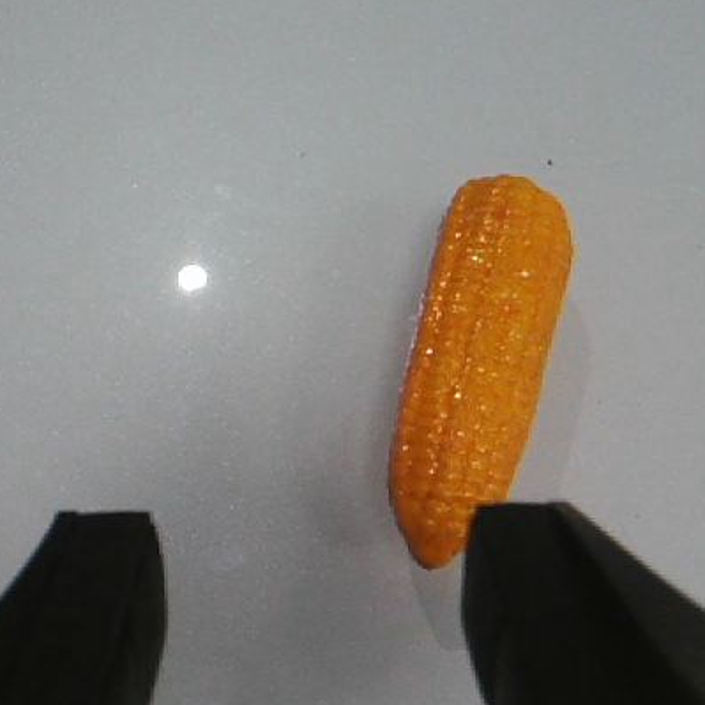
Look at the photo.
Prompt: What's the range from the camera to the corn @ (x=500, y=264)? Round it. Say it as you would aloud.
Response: Twenty-eight centimetres

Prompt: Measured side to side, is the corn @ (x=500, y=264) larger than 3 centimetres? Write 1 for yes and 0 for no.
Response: 1

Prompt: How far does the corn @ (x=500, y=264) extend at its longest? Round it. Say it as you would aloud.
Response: Thirteen centimetres

